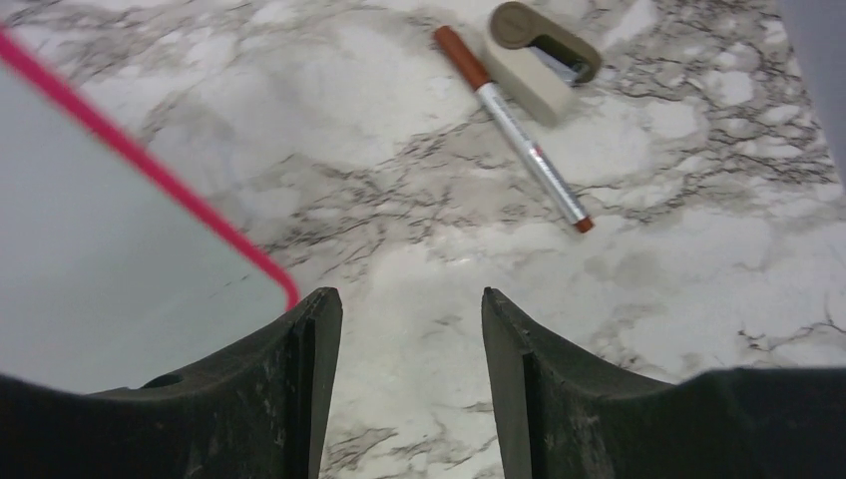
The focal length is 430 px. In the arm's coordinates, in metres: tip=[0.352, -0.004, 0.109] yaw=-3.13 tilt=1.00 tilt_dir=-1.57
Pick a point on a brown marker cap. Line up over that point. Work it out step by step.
Brown marker cap: pixel (448, 39)
Where the gripper would land: (413, 297)
Offset right in the picture ≈ 0.020 m
Offset up in the picture ≈ 0.145 m
Picture right, in the arm's axes = (cos(yaw), sin(yaw)) = (cos(-3.13), sin(-3.13)) = (-1.000, -0.012)
Picture up, in the arm's axes = (-sin(yaw), cos(yaw)) = (0.012, -1.000)
Move = offset right · picture right + offset up · picture up = 0.020 · (-1.000, -0.012) + 0.145 · (0.012, -1.000) = (-0.018, -0.145) m
Target = tip + move = (0.352, -0.004) + (-0.018, -0.145) = (0.334, -0.149) m
Length of the move = √((-0.018)² + (-0.145)²) = 0.146 m
Lined up already (within 0.02 m)? 0.146 ≥ 0.02, so no
